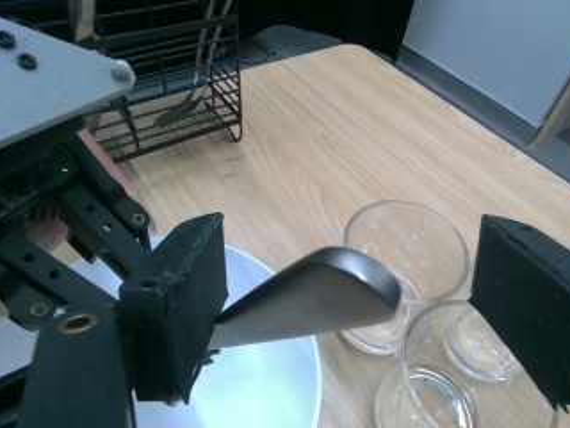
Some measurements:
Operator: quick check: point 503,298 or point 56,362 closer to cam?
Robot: Point 56,362.
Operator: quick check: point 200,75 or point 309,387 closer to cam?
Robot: Point 309,387.
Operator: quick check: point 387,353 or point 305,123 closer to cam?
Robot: Point 387,353.
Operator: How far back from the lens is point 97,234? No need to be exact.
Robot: Around 170 millimetres.
